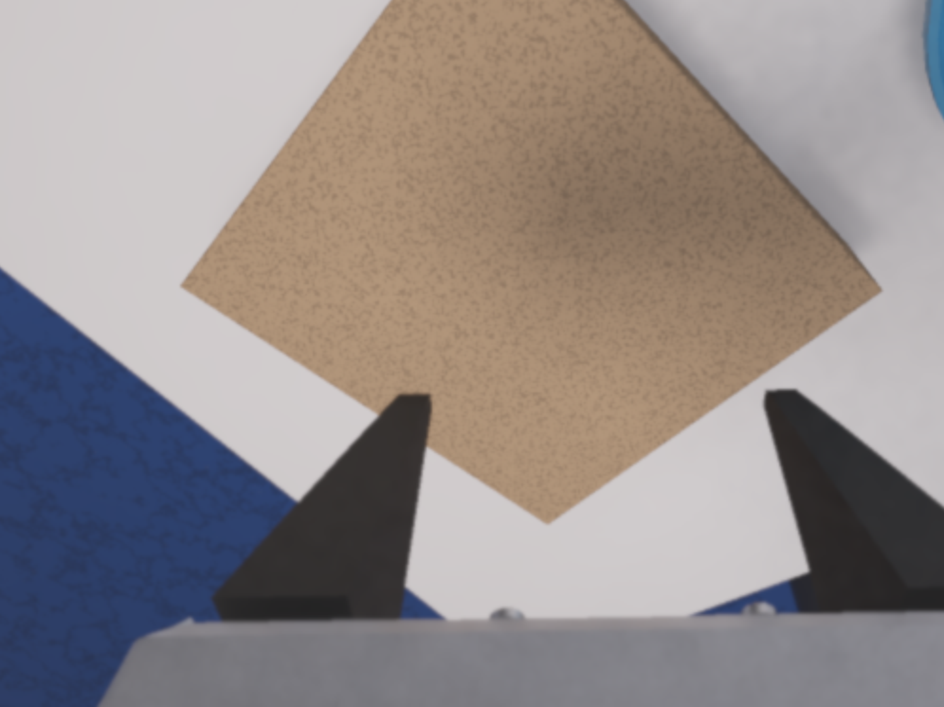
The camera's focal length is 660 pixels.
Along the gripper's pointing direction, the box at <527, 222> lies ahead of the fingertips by 4 inches.
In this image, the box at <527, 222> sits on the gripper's left.
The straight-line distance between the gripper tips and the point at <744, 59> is 6 inches.
